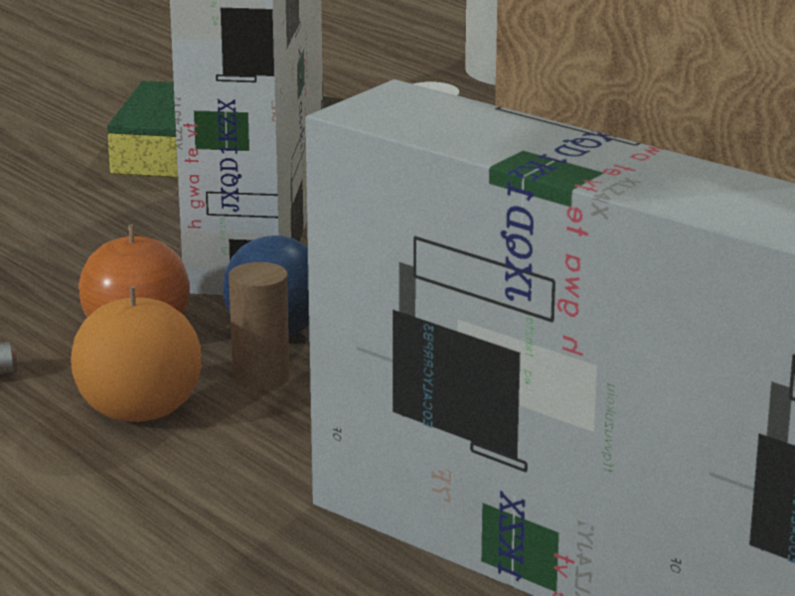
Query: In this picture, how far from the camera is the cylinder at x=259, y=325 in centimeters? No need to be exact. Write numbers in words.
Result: One hundred eight centimetres.
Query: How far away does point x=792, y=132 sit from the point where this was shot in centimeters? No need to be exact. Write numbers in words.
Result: Ninety-one centimetres.
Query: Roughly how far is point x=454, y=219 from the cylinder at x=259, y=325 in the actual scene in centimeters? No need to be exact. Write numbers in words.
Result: Twenty-three centimetres.
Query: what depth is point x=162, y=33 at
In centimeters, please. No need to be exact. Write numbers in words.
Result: One hundred sixty-five centimetres.
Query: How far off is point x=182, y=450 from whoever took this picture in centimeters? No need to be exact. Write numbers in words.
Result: One hundred four centimetres.
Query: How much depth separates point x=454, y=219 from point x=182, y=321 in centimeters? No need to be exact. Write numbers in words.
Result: Eighteen centimetres.
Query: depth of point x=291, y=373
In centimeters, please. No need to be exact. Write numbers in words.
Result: One hundred twelve centimetres.
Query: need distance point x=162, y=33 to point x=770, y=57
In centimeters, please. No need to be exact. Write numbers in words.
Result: Eighty-two centimetres.
